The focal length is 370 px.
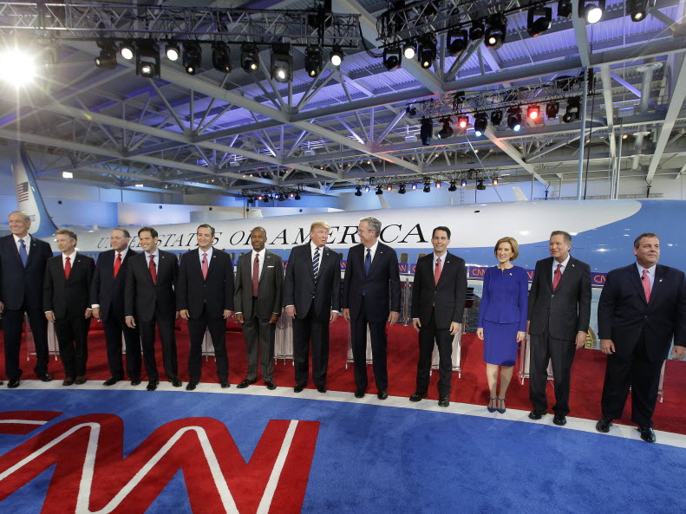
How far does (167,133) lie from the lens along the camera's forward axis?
11.7 metres

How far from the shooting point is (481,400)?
4588 millimetres

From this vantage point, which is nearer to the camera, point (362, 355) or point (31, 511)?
point (31, 511)

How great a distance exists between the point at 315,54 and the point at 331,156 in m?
10.7

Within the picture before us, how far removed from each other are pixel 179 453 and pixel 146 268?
2.30 m

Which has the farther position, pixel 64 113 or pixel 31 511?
pixel 64 113

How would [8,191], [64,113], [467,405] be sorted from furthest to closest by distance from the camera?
1. [8,191]
2. [64,113]
3. [467,405]

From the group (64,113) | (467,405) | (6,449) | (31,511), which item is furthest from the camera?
(64,113)

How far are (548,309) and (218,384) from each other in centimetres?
412

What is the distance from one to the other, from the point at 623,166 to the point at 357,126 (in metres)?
16.7

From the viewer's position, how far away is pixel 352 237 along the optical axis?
25.7 ft

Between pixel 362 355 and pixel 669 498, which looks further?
pixel 362 355

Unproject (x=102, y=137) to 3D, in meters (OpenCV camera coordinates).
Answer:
(-10.29, -5.12, 15.53)

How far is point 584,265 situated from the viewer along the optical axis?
381cm

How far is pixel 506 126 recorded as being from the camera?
44.4 ft

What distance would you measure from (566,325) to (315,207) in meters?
29.4

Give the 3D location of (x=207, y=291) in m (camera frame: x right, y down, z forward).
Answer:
(-1.71, 0.44, 4.61)

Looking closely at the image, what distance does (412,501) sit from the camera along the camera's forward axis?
2793mm

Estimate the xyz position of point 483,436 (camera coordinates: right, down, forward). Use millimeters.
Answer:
(1404, 1800, 3736)

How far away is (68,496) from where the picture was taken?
276 cm

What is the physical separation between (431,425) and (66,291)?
15.6ft

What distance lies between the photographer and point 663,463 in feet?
11.1

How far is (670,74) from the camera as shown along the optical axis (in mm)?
9560
